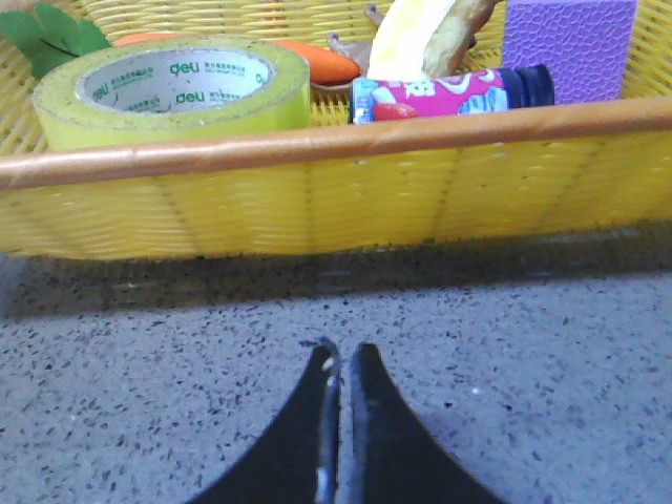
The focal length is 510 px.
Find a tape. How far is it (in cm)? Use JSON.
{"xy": [173, 93], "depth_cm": 26.2}
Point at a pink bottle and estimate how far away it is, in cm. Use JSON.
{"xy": [452, 93], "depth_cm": 20.7}
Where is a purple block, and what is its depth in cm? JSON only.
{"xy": [567, 47], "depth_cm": 26.3}
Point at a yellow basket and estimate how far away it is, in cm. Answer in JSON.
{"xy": [314, 198], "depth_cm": 16.3}
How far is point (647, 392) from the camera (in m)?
0.158
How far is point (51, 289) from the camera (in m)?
0.201
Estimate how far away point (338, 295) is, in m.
0.194
